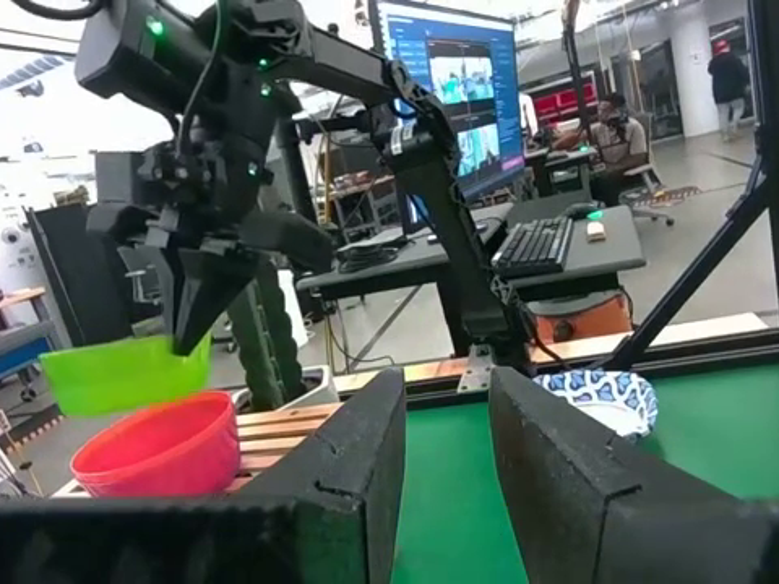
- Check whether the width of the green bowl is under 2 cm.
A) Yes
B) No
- B
